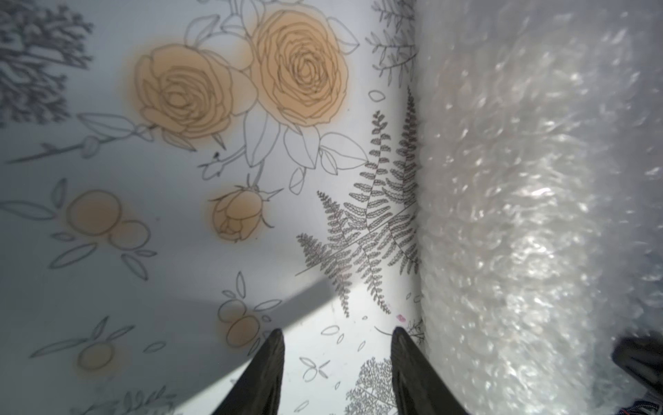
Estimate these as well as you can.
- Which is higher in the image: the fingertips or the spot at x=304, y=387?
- In the image, the fingertips appear higher than the spot at x=304, y=387.
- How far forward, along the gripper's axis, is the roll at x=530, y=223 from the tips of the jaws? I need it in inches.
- Around 0.2 in forward.
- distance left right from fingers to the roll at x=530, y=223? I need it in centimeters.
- Something like 6.7 cm right.
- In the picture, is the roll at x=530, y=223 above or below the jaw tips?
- The roll at x=530, y=223 appears above the jaw tips in the picture.
